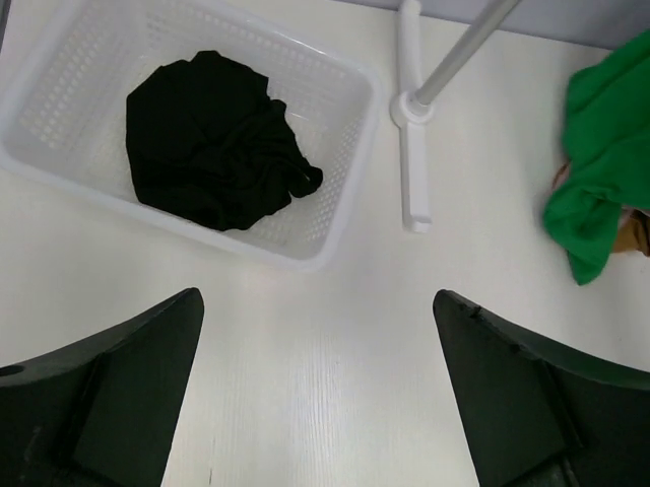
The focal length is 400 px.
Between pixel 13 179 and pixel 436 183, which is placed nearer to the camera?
pixel 13 179

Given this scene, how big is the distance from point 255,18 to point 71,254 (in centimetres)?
34.0

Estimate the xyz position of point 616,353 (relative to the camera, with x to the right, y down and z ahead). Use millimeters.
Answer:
(425, 156, 572)

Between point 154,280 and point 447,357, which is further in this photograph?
point 154,280

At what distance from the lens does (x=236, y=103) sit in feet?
1.518

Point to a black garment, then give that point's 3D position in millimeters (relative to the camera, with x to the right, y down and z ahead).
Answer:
[214,142], at (-128, -120, 453)

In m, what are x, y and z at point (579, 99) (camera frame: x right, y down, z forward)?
(0.397, -0.231, 0.614)

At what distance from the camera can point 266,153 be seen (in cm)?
46.9

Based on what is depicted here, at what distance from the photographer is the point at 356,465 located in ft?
1.518

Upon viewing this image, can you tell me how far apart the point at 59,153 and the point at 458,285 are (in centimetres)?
51.3

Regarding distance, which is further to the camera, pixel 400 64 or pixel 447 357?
pixel 400 64

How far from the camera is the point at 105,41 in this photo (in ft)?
1.496

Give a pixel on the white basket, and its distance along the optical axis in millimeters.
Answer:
[345, 203], 423 millimeters

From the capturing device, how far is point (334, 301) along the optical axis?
0.499m

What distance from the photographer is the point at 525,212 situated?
59.0cm

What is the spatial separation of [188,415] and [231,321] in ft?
0.367

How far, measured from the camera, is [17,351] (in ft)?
1.362

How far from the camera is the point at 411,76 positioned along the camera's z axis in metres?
0.577

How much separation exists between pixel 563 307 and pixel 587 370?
0.581 m
